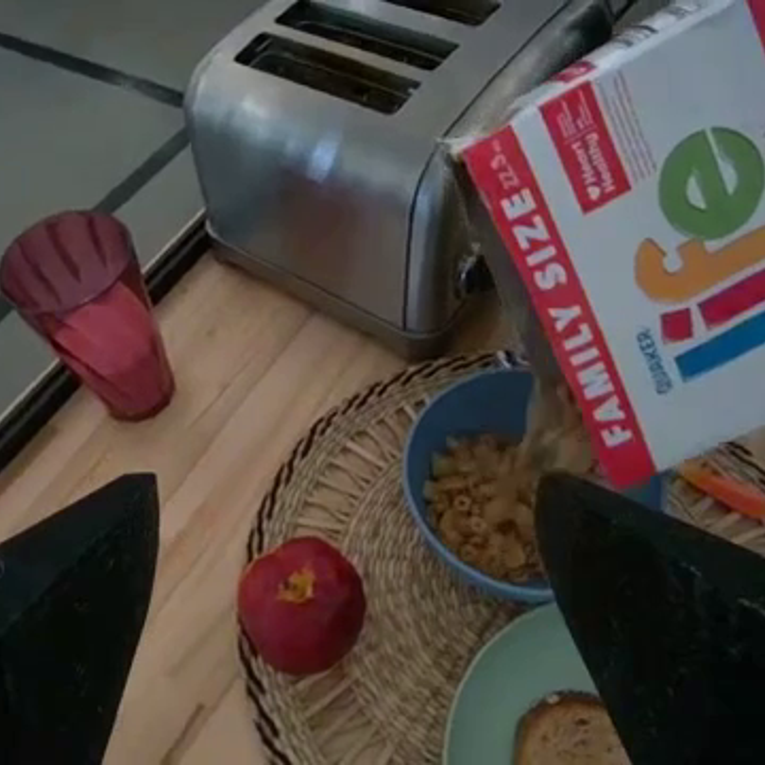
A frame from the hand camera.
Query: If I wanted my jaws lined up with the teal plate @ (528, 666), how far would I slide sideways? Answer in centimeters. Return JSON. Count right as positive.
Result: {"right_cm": 12.4}
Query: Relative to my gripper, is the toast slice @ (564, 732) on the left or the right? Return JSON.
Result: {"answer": "right"}
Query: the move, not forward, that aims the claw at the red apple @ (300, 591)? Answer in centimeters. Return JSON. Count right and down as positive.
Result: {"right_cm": -0.9, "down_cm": 17.6}
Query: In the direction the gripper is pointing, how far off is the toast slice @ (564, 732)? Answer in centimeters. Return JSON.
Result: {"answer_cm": 19.6}
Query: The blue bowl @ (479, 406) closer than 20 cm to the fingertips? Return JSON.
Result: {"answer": false}
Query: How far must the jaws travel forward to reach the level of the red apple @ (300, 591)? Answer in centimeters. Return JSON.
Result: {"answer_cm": 21.7}
